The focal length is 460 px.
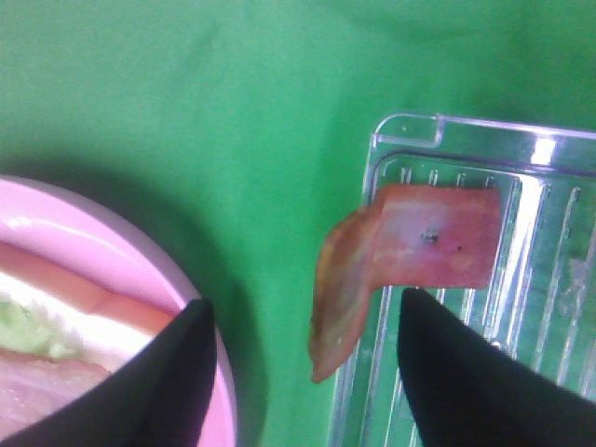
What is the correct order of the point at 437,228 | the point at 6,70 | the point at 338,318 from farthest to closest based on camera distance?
the point at 6,70 > the point at 437,228 > the point at 338,318

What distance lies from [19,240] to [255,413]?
0.136 metres

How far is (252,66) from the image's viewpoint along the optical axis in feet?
0.648

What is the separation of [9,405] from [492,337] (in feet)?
0.692

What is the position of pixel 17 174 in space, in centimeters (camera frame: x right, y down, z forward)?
(-13.1, -1.5, 21.9)

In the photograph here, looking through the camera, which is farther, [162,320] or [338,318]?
[162,320]

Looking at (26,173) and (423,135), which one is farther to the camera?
(26,173)

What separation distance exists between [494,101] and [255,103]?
0.097 m

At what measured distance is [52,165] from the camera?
21.6 centimetres

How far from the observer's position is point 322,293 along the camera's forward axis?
119mm

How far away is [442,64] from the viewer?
0.612 ft

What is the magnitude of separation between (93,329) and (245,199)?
83 mm

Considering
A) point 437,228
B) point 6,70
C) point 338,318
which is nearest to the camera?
point 338,318

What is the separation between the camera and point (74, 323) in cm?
19.6

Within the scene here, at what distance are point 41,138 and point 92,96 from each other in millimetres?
32

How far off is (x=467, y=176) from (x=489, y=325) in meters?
0.065

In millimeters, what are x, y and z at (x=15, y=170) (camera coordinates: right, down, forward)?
(-132, -17, 218)

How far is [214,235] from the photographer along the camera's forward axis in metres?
0.211

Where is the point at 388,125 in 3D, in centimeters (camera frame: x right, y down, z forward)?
(3.7, -3.4, 19.2)

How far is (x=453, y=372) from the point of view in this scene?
8.5 cm

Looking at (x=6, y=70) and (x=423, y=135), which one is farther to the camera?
(x=6, y=70)

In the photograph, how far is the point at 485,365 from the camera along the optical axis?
0.082 m

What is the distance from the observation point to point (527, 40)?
0.181 metres
